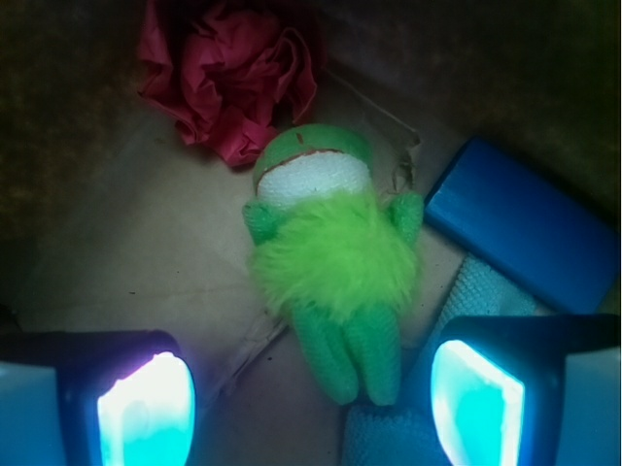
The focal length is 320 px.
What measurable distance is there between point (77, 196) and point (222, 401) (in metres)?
0.094

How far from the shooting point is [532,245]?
0.092m

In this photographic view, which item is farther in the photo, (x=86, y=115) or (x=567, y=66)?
(x=86, y=115)

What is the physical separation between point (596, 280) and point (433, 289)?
48mm

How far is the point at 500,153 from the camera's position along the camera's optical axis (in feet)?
0.318

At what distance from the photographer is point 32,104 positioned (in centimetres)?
9.3

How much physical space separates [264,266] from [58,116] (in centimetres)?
9.1

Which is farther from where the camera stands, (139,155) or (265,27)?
(139,155)

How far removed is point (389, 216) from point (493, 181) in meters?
0.042

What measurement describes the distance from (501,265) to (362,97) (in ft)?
0.234

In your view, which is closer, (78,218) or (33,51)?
(33,51)

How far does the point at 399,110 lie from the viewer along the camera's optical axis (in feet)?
0.356

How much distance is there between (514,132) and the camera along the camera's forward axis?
3.80 inches

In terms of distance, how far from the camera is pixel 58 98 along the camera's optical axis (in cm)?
9.8

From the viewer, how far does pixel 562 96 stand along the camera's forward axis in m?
0.080

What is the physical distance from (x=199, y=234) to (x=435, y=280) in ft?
0.275

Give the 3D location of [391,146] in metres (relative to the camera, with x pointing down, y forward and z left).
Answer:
(-0.031, 0.109, -0.033)

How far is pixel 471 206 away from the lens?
3.75 inches

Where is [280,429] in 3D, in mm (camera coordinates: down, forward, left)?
(66, 107, 5)

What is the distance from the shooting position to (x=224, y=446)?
0.357ft

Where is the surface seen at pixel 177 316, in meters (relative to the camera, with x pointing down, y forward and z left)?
(0.029, 0.114, 0.042)
